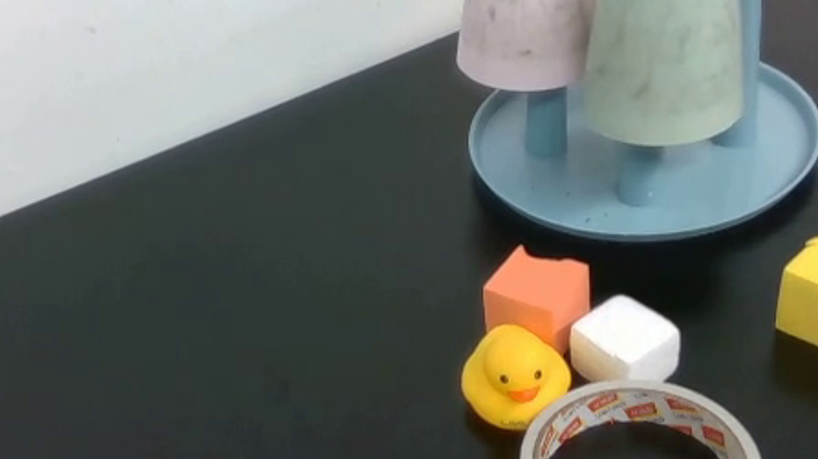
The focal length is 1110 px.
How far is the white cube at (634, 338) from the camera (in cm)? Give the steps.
Real span ≈ 4.7 cm
Opposite edges: (571, 338), (679, 338)
Span in the image = 679 - 571 = 108 px
Distance = focal length × real span / span in the image = 1110 × 4.7 / 108 = 48.3 cm
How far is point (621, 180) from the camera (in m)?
0.62
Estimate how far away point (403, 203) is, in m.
0.66
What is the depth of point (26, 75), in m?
0.69
